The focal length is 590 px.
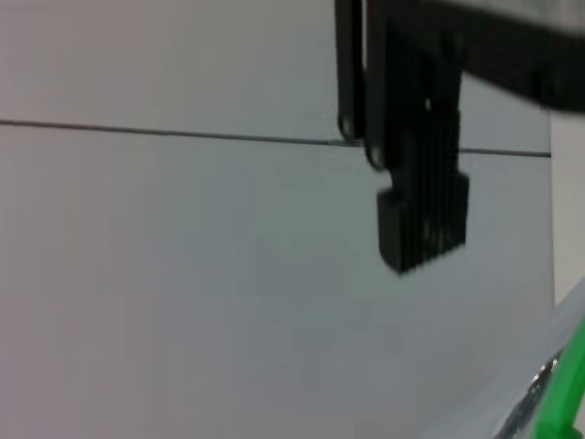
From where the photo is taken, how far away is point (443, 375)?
38.8cm

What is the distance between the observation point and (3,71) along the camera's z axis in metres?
0.37

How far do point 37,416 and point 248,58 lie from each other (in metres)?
0.26

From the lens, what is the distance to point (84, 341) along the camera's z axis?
1.185ft

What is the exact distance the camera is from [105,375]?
36.3 cm

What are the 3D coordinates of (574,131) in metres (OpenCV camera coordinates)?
(0.182, -0.056, 0.386)

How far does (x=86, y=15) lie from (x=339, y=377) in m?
0.28

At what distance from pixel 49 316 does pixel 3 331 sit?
2.8 centimetres

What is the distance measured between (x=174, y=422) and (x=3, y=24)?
0.27 metres

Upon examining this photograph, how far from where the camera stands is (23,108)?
0.37 meters

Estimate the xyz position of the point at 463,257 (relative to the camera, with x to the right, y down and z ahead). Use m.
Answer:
(0.114, 0.026, 0.396)

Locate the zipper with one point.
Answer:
(574, 374)

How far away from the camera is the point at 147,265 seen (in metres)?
0.37

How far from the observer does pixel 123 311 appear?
364 millimetres

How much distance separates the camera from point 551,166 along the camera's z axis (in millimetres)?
407
